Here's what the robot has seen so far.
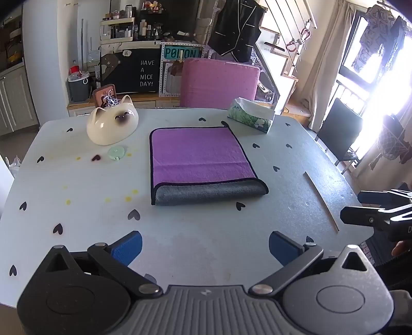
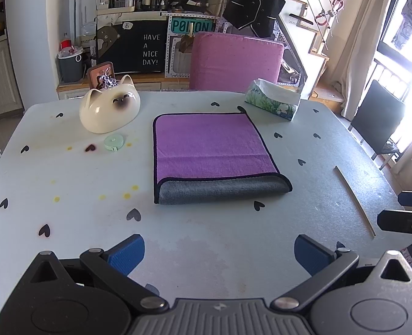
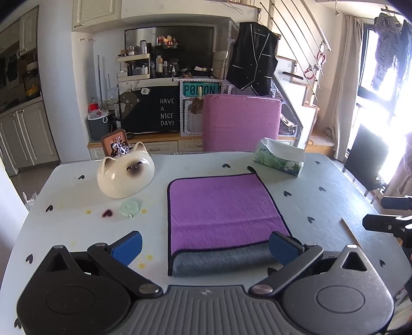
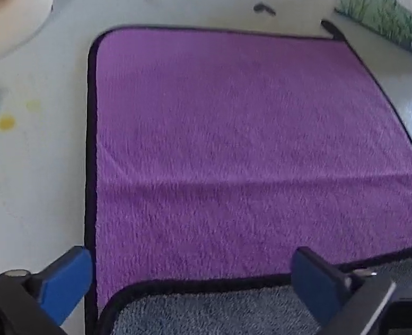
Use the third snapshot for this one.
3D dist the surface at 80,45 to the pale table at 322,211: 2258 millimetres.
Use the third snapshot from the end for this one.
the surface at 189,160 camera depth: 525 millimetres.
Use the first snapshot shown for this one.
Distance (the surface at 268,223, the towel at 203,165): 239 millimetres.
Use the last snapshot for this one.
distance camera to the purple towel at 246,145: 296 millimetres.
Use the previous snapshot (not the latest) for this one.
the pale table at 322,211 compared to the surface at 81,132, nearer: The pale table at 322,211.
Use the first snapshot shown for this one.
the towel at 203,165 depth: 537 millimetres.
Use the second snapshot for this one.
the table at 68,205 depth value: 400 millimetres.
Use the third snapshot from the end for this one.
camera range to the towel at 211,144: 575 millimetres.
